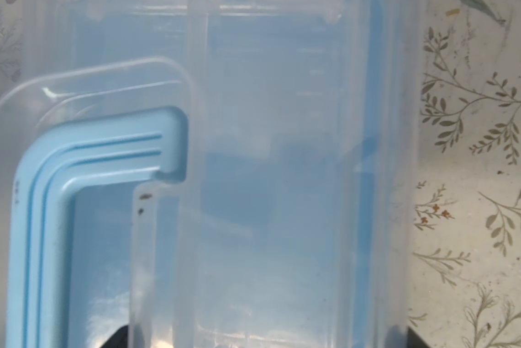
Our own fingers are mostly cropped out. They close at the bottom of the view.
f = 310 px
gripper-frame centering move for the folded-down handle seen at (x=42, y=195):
left 6.5 centimeters, up 4.0 centimeters
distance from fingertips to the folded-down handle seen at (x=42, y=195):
7.8 centimeters
